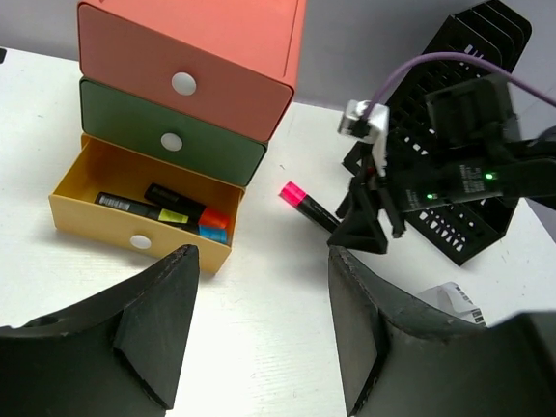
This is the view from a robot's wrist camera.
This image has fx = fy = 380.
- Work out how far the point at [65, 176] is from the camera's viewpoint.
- It's 0.380 m away.
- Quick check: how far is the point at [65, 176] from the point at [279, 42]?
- The distance is about 0.253 m.
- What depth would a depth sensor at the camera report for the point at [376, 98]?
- The point at [376, 98] sits about 0.399 m away.
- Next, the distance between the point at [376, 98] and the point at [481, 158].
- Just about 0.119 m.
